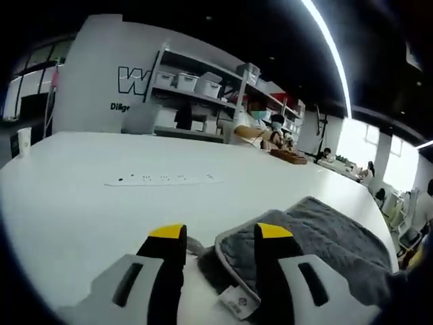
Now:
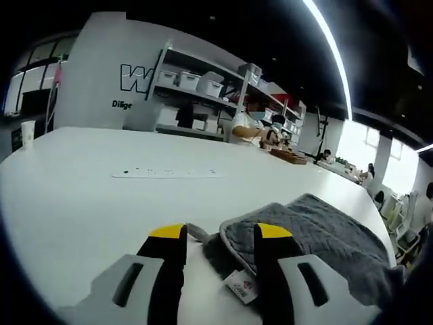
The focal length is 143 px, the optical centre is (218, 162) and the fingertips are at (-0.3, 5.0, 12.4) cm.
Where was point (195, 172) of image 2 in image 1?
[192, 178]
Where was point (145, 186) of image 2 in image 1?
[140, 194]
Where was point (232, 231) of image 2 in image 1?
[228, 243]
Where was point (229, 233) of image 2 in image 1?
[224, 246]
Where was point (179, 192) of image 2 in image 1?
[175, 200]
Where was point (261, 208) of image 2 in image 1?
[259, 217]
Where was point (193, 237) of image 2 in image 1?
[188, 250]
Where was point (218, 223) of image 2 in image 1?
[214, 236]
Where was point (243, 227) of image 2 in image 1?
[241, 239]
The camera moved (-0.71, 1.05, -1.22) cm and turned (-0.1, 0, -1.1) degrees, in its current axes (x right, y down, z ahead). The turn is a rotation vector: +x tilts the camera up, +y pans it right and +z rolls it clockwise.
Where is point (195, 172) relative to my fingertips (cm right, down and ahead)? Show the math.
Match in image 1: (192, 178)
Lens distortion: small
Corrected for the turn = (192, 178) rotated by (0.1, 0, 1.1) degrees = (192, 177)
Shift in y = 177 − 172 = 5 px, too small to triangulate
Depth by eye ≈ 35.8 cm
Right of the camera ≈ -6.0 cm
Down from the camera ≈ 2.6 cm
Offset = (right, down, depth) − fingertips = (-6.0, 2.6, 35.8) − (-0.3, 5.0, 12.4) = (-5.7, -2.4, 23.4) cm
Between the fingers? no
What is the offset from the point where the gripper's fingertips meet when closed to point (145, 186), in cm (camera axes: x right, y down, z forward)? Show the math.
Match in image 1: (140, 194)
Lens distortion: too large to triangulate
Depth by eye ≈ 23.1 cm
Right of the camera ≈ -13.3 cm
Down from the camera ≈ 4.3 cm
Offset = (right, down, depth) − fingertips = (-13.3, 4.3, 23.1) − (-0.3, 5.0, 12.4) = (-13.0, -0.7, 10.7) cm
Between the fingers? no
